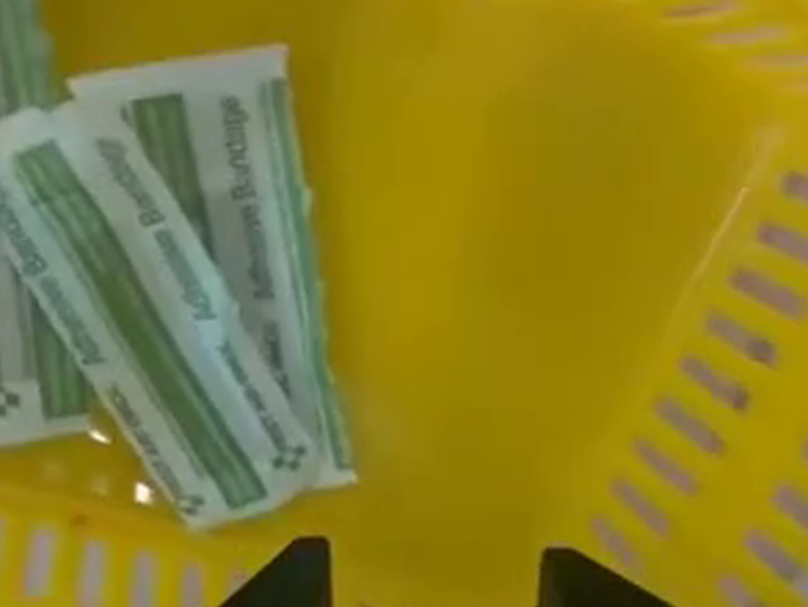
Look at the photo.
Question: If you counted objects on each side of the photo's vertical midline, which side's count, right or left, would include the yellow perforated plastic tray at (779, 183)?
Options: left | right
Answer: right

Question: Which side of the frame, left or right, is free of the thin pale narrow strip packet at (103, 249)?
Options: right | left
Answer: right

